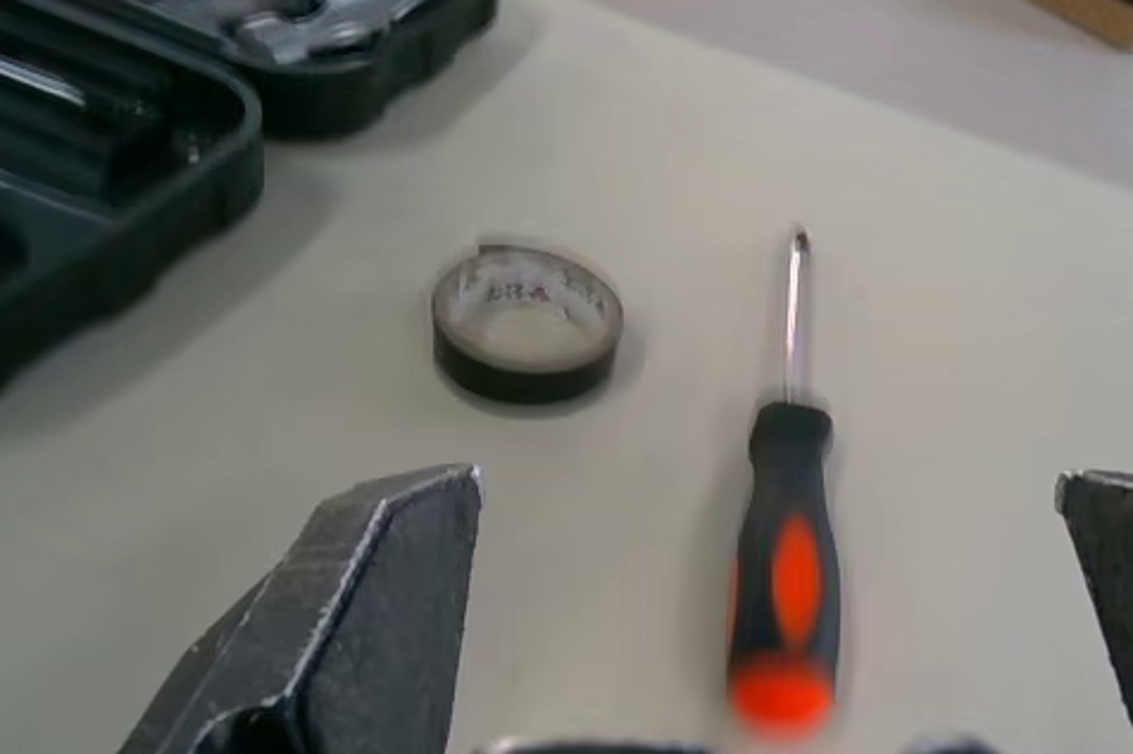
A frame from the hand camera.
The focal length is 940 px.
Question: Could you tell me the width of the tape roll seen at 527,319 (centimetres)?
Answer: It measures about 5.0 centimetres.

